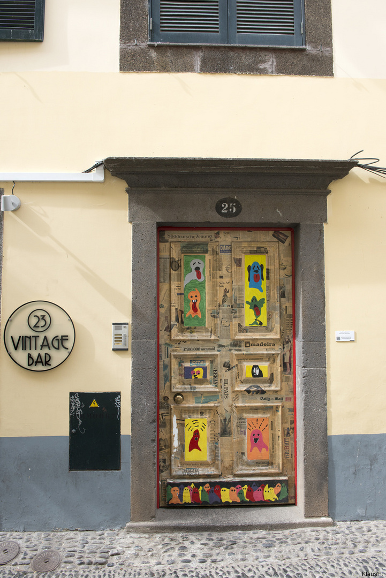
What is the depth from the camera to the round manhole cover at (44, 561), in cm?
291.6
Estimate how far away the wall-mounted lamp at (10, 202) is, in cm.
339.5
